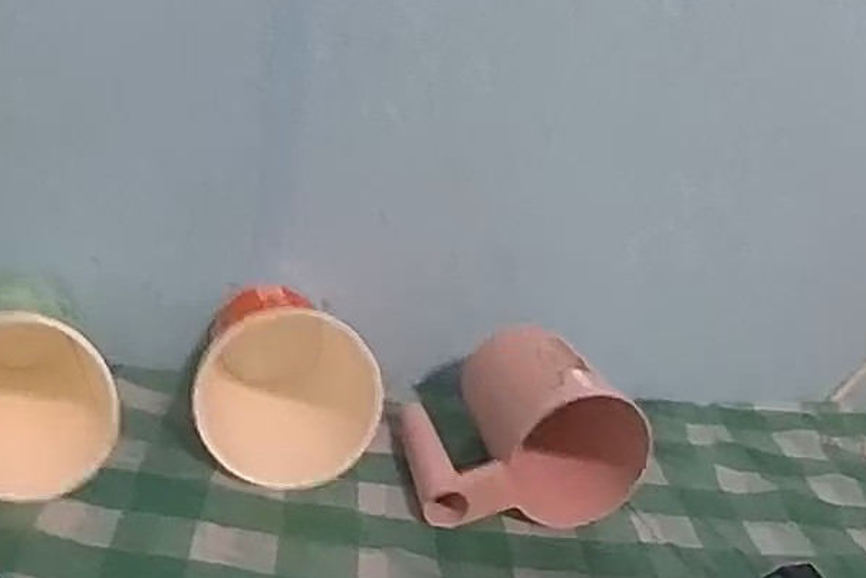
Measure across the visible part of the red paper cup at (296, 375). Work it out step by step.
True size ≈ 9.0 cm
Edge pixels: (239, 480), (330, 315)
Size in the image = √((330 - 239)² + (480 - 315)²) = 188 px
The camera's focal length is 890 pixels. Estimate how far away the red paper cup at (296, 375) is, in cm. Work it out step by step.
Distance from the camera = focal length · true size / size in the image = 890 · 9.0 / 188 = 42.6 cm
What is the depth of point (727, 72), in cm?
48.4
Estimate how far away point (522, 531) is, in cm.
40.8
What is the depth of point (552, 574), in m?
0.38
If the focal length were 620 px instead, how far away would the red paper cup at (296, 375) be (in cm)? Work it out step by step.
Distance from the camera = focal length · true size / size in the image = 620 · 9.0 / 188 = 29.7 cm
